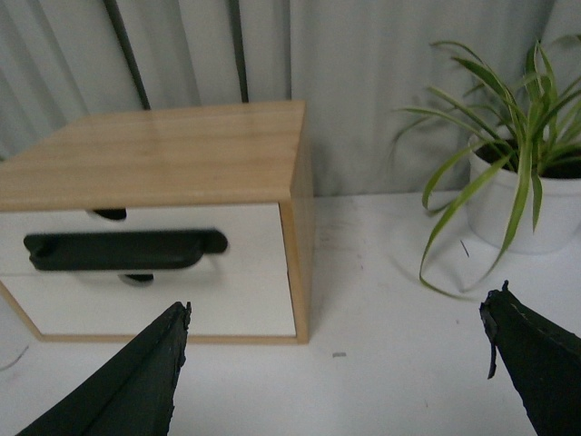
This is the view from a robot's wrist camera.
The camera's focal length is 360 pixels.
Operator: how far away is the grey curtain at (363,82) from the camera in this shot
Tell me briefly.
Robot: It's roughly 56.1cm from the lens.
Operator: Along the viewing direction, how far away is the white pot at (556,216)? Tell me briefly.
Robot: 47.5cm from the camera.
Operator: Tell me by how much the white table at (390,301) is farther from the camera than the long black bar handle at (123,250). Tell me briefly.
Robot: by 15.0cm
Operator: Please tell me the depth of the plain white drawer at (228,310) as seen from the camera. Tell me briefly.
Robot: 40.5cm, roughly.
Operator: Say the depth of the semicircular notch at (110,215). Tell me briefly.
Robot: 34.0cm, roughly.
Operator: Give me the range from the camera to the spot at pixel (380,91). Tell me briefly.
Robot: 56.9cm from the camera.
